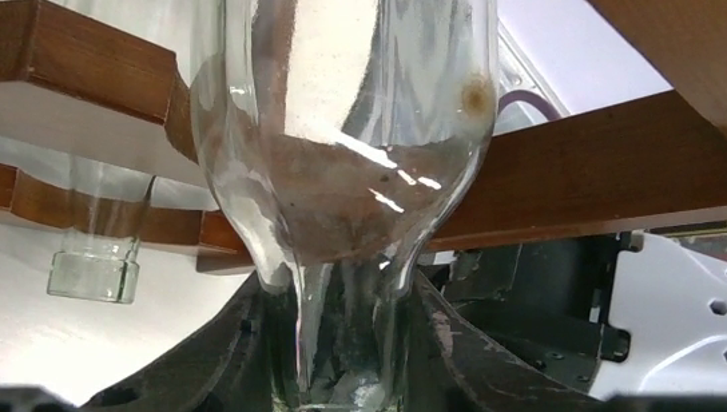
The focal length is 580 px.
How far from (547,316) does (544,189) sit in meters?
0.09

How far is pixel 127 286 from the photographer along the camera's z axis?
8.55 inches

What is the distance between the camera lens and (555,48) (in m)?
0.54

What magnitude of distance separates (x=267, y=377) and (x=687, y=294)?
18.0 centimetres

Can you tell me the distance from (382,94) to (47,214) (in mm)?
162

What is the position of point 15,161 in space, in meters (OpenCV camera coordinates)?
(-0.124, -0.016, 0.202)

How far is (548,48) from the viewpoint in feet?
1.78

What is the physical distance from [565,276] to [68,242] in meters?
0.19

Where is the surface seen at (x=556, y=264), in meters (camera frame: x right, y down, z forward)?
(0.080, 0.024, 0.240)

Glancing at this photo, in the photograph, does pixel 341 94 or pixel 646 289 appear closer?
pixel 341 94

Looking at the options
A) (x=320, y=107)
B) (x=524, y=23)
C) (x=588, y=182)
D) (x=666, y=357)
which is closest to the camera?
(x=320, y=107)

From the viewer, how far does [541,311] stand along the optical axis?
230mm

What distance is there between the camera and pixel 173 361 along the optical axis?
89 millimetres

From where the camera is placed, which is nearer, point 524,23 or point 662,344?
point 662,344

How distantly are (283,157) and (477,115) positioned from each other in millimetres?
37

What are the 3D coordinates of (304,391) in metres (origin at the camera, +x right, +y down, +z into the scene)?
(-0.011, 0.035, 0.109)

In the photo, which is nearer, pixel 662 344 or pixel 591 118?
pixel 591 118

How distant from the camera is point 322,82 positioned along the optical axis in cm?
9.5

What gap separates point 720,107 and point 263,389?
3.79 inches

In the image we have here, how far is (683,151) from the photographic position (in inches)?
5.20

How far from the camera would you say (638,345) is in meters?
0.22

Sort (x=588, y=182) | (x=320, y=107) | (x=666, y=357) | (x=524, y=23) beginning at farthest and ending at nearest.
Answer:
(x=524, y=23) → (x=666, y=357) → (x=588, y=182) → (x=320, y=107)

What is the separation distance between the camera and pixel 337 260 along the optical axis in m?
0.10
